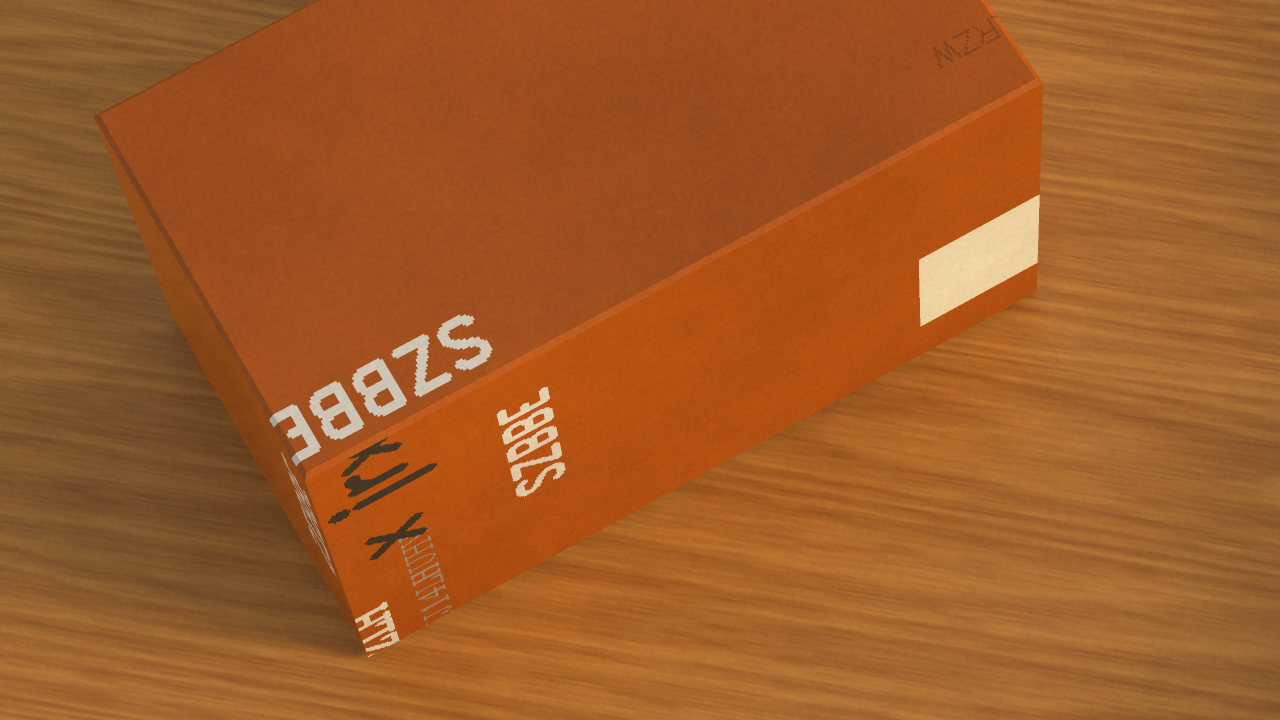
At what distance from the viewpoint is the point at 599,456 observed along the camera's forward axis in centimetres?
65.6

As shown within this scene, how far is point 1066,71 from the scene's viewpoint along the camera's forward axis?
707mm

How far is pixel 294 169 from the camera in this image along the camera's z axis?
62.9 cm

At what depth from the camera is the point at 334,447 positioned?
0.611 meters

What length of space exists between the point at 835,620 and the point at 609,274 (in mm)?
82

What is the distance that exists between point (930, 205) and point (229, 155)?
0.334 ft

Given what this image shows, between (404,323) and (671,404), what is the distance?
0.175ft

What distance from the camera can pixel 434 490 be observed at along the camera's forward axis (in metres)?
0.635

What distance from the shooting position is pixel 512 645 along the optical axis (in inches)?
26.53

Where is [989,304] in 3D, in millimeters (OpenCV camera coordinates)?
(54, -9, 685)

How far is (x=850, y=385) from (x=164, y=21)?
131 mm

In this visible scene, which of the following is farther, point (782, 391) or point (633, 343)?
point (782, 391)

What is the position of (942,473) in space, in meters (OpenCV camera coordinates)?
(0.047, 0.017, 0.680)

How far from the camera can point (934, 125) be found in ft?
2.049

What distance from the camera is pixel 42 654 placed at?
26.71 inches

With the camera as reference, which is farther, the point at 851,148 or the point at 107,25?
the point at 107,25

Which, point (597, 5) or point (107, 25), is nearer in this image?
point (597, 5)
